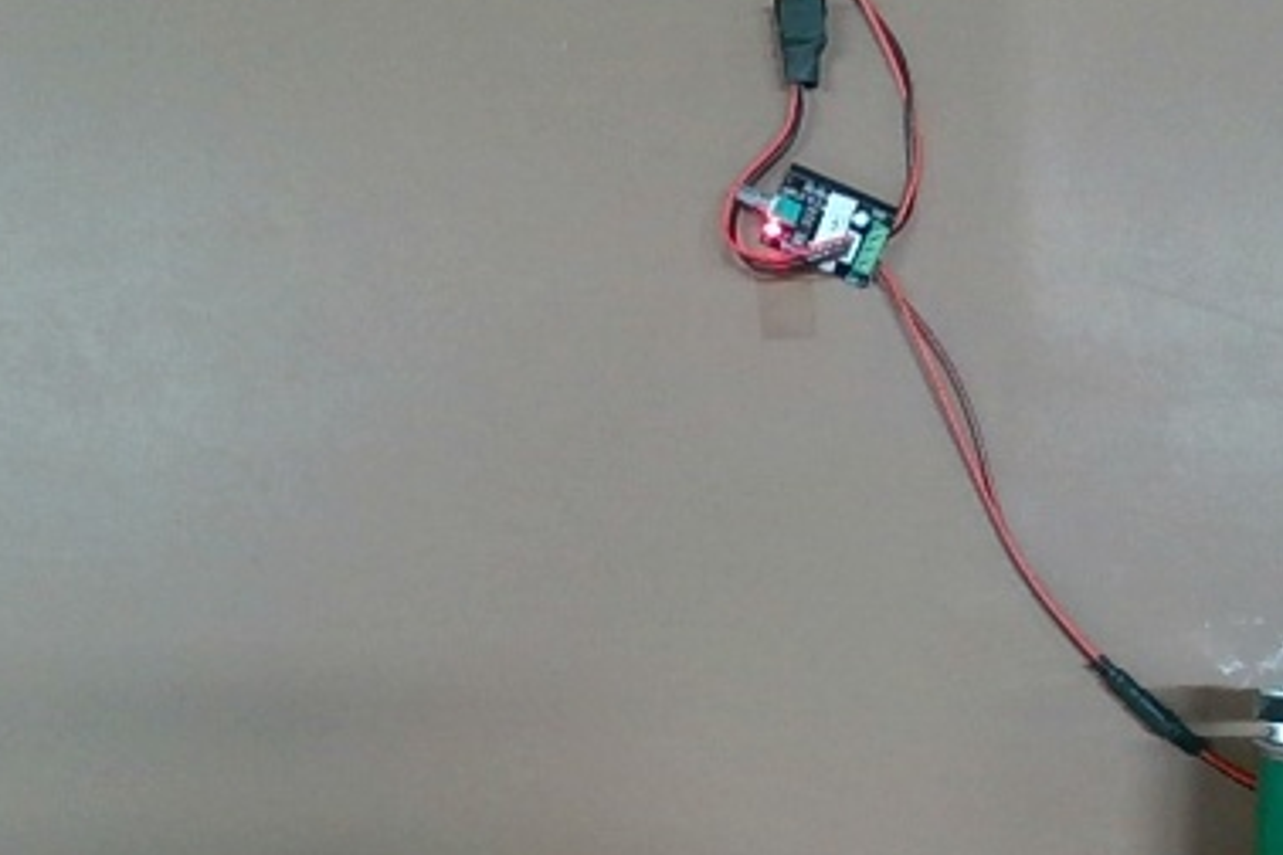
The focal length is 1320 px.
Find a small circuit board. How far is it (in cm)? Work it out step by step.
Pixel: (826, 218)
Edge pixels: (768, 201), (884, 250)
Span in the image = √((884 − 768)² + (250 − 201)²) = 126 px
Actual span ≈ 5.2 cm
Distance from the camera = focal length × actual span ÷ span in the image = 1320 × 5.2 ÷ 126 = 54.5 cm
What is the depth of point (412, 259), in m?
0.55
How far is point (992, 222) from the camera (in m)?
0.55
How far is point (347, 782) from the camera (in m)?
0.58
